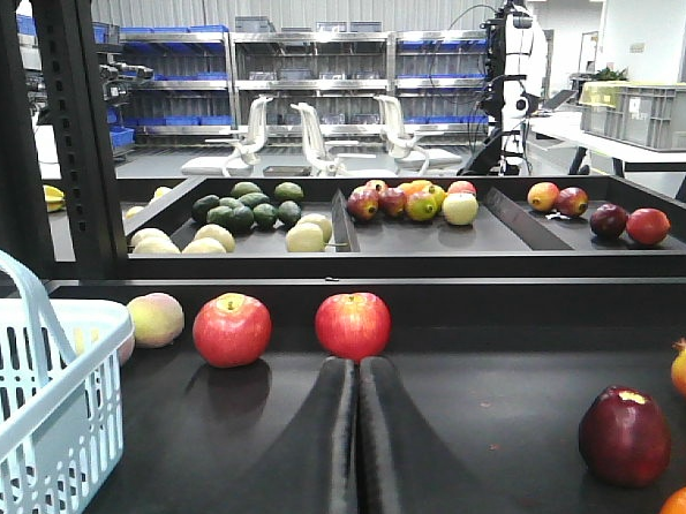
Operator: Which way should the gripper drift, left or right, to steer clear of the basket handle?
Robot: right
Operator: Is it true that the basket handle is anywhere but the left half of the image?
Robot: no
